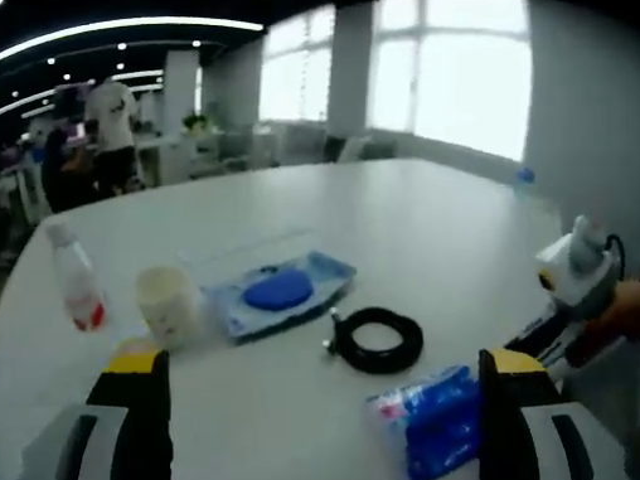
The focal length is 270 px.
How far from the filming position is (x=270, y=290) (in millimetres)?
362

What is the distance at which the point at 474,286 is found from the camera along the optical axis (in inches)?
16.40

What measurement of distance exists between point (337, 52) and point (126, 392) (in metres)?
3.498

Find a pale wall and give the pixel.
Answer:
(595, 108)

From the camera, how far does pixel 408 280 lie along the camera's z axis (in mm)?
429

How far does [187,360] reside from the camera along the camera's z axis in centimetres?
24.9

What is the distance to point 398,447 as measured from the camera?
17.8cm

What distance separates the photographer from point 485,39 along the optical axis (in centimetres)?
149.2

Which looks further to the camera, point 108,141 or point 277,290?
point 108,141

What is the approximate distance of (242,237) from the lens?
1.731 ft

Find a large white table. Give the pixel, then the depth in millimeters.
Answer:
(412, 217), 712 millimeters

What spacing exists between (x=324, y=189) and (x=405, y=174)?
0.599 metres

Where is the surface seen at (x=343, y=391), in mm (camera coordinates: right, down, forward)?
(23, 152, 239)

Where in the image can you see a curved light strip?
[83, 29]

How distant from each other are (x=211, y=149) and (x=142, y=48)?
3261 mm

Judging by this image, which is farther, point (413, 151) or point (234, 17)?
point (234, 17)

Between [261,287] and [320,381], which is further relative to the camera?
[261,287]

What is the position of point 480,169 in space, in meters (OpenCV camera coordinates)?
(1.397, -0.614, 1.971)

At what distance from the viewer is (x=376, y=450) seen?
0.177 metres

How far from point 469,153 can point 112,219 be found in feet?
8.117
